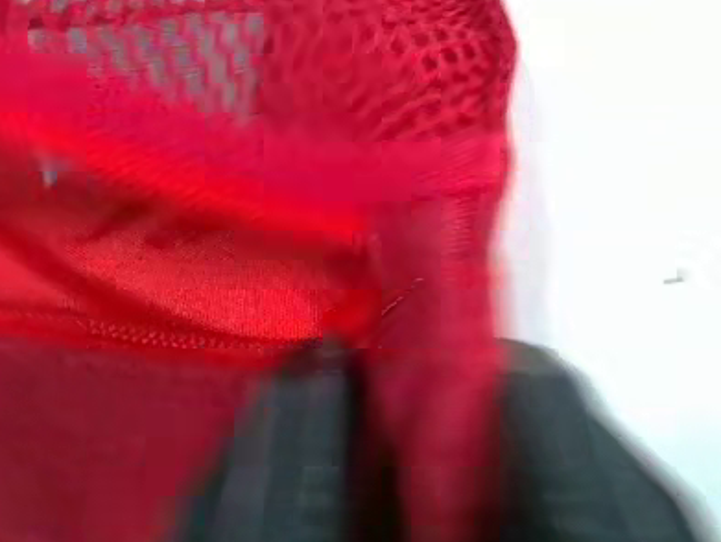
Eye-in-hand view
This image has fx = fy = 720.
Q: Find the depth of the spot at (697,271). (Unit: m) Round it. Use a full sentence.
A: The z-distance from the camera to the spot at (697,271) is 0.11 m.
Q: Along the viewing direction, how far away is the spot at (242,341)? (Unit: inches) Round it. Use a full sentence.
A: From where the picture was taken, the spot at (242,341) is about 4 in away.
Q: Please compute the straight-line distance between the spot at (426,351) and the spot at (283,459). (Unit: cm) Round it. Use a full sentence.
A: The direct distance between the spot at (426,351) and the spot at (283,459) works out to 2 cm.
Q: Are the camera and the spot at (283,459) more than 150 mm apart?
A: no
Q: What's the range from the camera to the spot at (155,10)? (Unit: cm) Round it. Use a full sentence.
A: The z-distance from the camera to the spot at (155,10) is 12 cm.
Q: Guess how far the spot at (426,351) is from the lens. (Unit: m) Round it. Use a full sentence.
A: The camera sees the spot at (426,351) at a depth of 0.08 m.
